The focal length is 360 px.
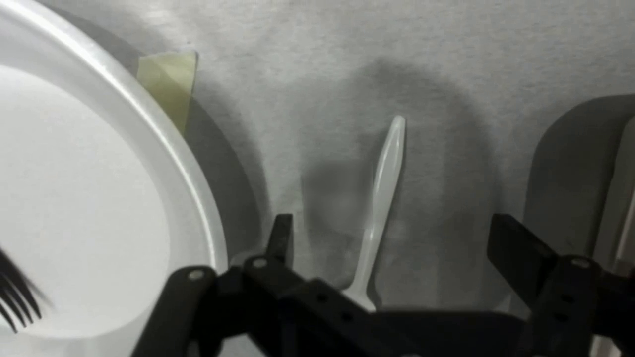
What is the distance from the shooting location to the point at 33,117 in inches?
6.40

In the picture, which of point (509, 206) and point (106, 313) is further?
point (106, 313)

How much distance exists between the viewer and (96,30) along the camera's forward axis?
151 mm

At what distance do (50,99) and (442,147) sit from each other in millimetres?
173

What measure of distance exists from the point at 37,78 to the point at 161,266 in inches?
3.99

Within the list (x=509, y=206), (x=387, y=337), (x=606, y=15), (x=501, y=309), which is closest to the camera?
(x=387, y=337)

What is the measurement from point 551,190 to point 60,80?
0.217 meters

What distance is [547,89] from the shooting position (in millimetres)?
150

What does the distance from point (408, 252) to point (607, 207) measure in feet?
0.285

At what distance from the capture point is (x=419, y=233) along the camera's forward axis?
0.583 ft

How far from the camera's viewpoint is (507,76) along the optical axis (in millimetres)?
149

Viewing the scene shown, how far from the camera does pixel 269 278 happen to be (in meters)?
0.108

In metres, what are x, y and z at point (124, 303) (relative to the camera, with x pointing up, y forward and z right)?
(-0.068, 0.199, -0.106)

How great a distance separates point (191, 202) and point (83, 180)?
0.066 metres

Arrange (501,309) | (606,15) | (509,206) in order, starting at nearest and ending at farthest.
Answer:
(606,15), (509,206), (501,309)

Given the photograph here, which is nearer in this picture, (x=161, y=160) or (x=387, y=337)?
(x=387, y=337)

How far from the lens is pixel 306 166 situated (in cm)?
16.8

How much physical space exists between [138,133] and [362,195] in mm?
100

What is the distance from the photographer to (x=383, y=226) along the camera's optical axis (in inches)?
6.95

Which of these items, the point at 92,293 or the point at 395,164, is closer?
the point at 395,164

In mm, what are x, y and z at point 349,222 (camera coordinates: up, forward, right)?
(-21, 178, 15)

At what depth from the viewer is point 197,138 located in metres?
0.166

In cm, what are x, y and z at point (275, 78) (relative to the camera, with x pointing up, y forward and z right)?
(4.3, 15.4, -1.8)
